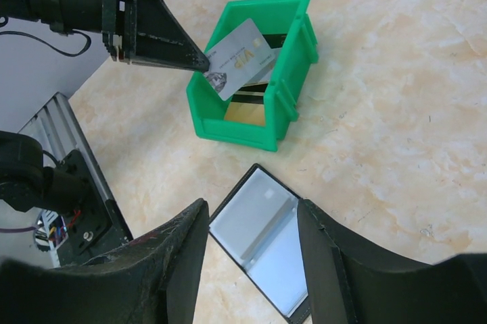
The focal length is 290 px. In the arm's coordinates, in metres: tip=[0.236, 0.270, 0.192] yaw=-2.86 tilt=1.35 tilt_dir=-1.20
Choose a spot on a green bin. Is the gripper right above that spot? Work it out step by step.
Green bin: pixel (280, 17)
Spot straight below the gripper: (324, 256)
Offset right in the image ~ -0.014 m
Offset up in the image ~ 0.284 m
Image right, in the arm's axes = (cos(yaw), sin(yaw)) = (cos(-2.86), sin(-2.86)) = (-0.961, -0.278)
Image up, in the arm's axes = (-sin(yaw), cos(yaw)) = (0.278, -0.961)
Move = offset right * image right + offset up * image up = -0.014 * (-0.961, -0.278) + 0.284 * (0.278, -0.961) = (0.092, -0.269) m
Target = tip + move = (0.236, 0.270) + (0.092, -0.269) = (0.328, 0.001) m
Length of the move = sqrt(0.092**2 + (-0.269)**2) = 0.284 m
Lined up (within 0.02 m)? 0.284 >= 0.02, so no
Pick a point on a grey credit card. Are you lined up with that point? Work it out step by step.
Grey credit card: pixel (241, 57)
Spot straight below the gripper: (324, 256)
Offset right in the image ~ -0.057 m
Offset up in the image ~ 0.211 m
Image right, in the arm's axes = (cos(yaw), sin(yaw)) = (cos(-2.86), sin(-2.86)) = (-0.961, -0.278)
Image up, in the arm's axes = (-sin(yaw), cos(yaw)) = (0.278, -0.961)
Move = offset right * image right + offset up * image up = -0.057 * (-0.961, -0.278) + 0.211 * (0.278, -0.961) = (0.113, -0.187) m
Target = tip + move = (0.236, 0.270) + (0.113, -0.187) = (0.349, 0.083) m
Length of the move = sqrt(0.113**2 + (-0.187)**2) = 0.218 m
Lined up (within 0.02 m)? 0.218 >= 0.02, so no
